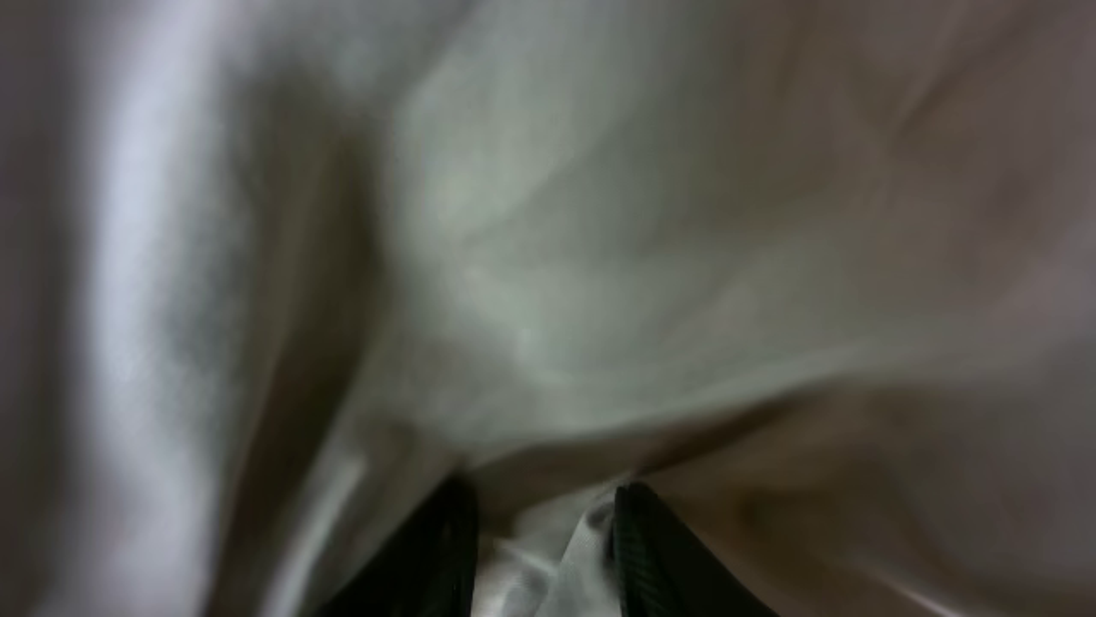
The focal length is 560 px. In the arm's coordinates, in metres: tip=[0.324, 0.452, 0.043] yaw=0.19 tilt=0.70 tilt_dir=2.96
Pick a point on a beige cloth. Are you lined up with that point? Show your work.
Beige cloth: at (553, 247)
Where the gripper would land if it went straight down: (583, 481)
Offset right in the picture ~ -0.006 m
Offset up in the picture ~ 0.044 m
Picture right, in the arm's axes = (cos(yaw), sin(yaw)) = (cos(0.19), sin(0.19)) = (0.982, 0.189)
Picture up, in the arm's axes = (-sin(yaw), cos(yaw)) = (-0.189, 0.982)
Move = offset right * picture right + offset up * picture up = -0.006 * (0.982, 0.189) + 0.044 * (-0.189, 0.982) = (-0.014, 0.042) m
Goal = tip + move = (0.324, 0.452) + (-0.014, 0.042) = (0.310, 0.494) m
Length of the move = sqrt((-0.014)**2 + 0.042**2) = 0.044 m
Lined up (within 0.02 m)? 0.044 >= 0.02, so no
